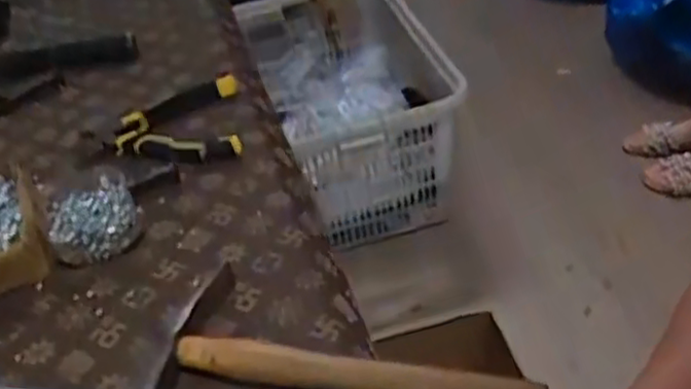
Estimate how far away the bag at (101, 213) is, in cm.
55.7
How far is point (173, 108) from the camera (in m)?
0.620
